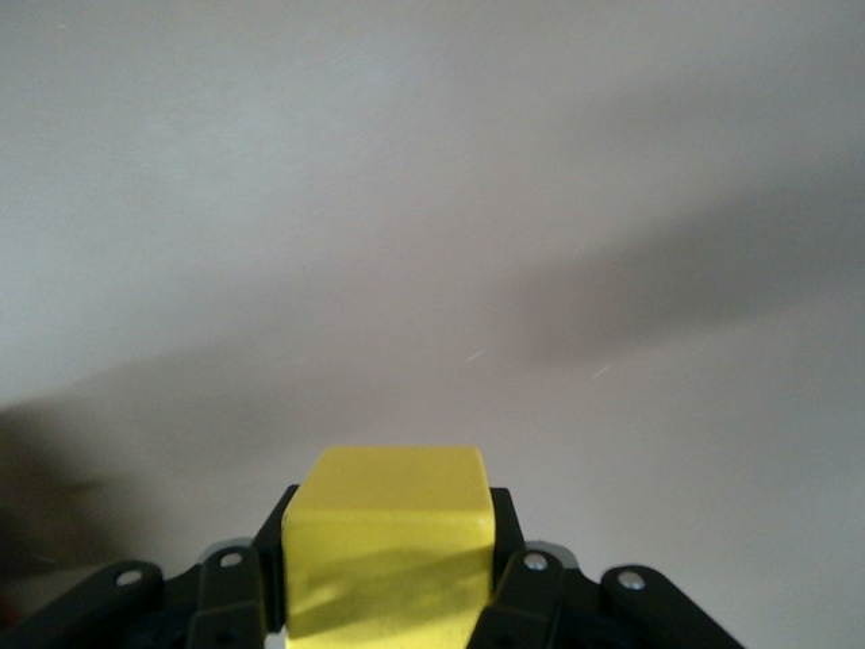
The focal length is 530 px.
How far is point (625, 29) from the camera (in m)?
0.283
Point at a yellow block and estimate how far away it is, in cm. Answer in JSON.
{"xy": [388, 526], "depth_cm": 12.0}
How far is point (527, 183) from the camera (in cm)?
32.1
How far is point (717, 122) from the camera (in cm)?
29.5
